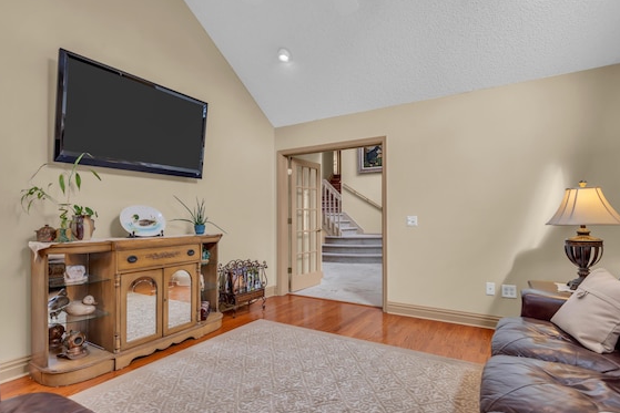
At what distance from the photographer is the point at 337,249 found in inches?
301

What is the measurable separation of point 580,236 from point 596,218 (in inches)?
10.2

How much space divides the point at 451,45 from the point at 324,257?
539 centimetres

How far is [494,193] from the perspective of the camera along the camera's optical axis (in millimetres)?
3097

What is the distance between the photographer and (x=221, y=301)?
3.57 metres

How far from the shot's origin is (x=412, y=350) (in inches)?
102

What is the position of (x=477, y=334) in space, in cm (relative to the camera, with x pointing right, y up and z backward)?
(157, -120, -293)

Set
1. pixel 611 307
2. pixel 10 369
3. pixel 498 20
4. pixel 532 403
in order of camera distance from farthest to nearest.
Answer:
pixel 498 20 → pixel 10 369 → pixel 611 307 → pixel 532 403

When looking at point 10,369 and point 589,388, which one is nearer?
point 589,388

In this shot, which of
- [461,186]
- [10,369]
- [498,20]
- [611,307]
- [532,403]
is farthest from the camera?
[461,186]

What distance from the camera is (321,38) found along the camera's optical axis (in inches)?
131

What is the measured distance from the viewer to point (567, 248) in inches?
94.1

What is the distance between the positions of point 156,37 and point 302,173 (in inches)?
96.8

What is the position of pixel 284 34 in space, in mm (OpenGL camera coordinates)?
(-256, 1784, -3416)

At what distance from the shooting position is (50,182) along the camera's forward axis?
247 cm

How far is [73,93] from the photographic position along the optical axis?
8.11 ft

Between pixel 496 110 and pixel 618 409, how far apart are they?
2.72 m

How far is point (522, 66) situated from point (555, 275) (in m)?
1.91

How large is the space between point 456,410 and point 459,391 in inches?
8.5

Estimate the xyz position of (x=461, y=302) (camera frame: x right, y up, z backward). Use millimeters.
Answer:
(1559, -988, -3231)

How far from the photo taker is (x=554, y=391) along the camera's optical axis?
45.3 inches

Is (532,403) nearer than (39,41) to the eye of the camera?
Yes

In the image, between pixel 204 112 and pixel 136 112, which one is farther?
pixel 204 112
